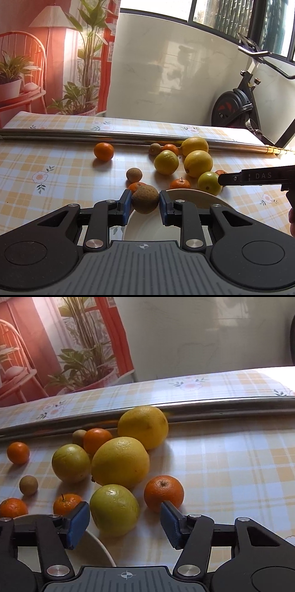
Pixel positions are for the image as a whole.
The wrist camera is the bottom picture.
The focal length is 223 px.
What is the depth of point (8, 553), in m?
0.061
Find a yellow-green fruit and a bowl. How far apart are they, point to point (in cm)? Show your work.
Yellow-green fruit: at (115, 509), depth ≈ 18.4 cm
Bowl: at (100, 546), depth ≈ 17.4 cm
Offset in the image plane ≈ 3.3 cm
Depth offset = 18.4 − 17.4 = 1.0 cm
Distance = √(offset in the image plane² + depth offset²) = √(3.3² + 1.0²) = 3.4 cm
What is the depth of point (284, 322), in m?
0.903
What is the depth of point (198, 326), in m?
1.101
